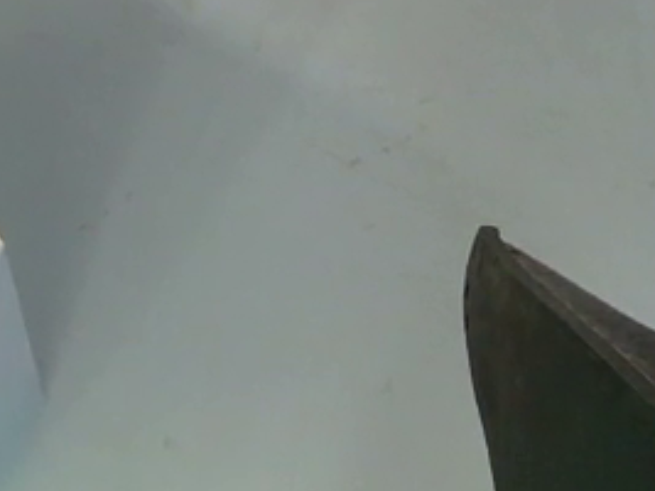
In terms of distance to the camera, between the surface at (312, 477) and the surface at (369, 33) the larger belongs to the surface at (369, 33).
From the look of it, the surface at (278, 391) is 555 mm from the camera.
Measured in 3D, the distance from the surface at (69, 72) to the surface at (347, 106) is 160 mm.
